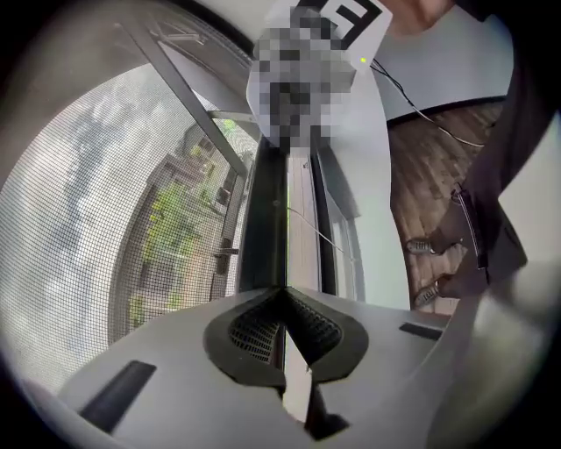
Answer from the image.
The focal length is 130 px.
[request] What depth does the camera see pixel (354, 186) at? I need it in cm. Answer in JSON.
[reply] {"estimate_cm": 68}
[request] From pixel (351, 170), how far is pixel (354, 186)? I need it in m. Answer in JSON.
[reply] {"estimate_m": 0.14}
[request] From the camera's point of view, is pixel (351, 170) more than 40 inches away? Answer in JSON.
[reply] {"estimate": false}
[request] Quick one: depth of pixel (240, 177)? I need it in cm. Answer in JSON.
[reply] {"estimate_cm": 55}
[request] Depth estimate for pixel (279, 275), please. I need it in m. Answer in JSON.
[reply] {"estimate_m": 0.11}
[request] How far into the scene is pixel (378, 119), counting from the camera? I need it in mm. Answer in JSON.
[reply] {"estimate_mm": 325}
